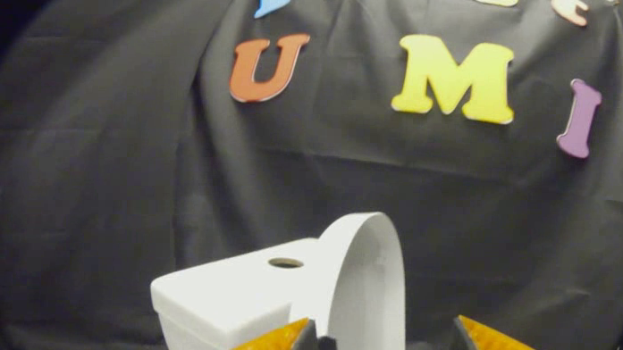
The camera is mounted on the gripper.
farther from camera: the white boxy tank at pixel x=233, y=302 or pixel x=499, y=212? Pixel x=499, y=212
Camera distance of pixel x=206, y=177? Approx. 1154 millimeters
If you measured from the camera, would pixel x=241, y=41 or pixel x=585, y=264 be closer? Pixel x=585, y=264
Range to pixel x=570, y=54? Approx. 623 millimeters
What's the depth to pixel x=331, y=120? Approx. 973 millimeters
Camera-to-pixel x=326, y=166 range? Approx. 988 millimeters
Find the distance between pixel x=585, y=264 and pixel x=326, y=166. Approx. 1004 millimeters
What's the 3D distance pixel x=206, y=177 to the white boxy tank at pixel x=233, y=302? Approx. 996 millimeters
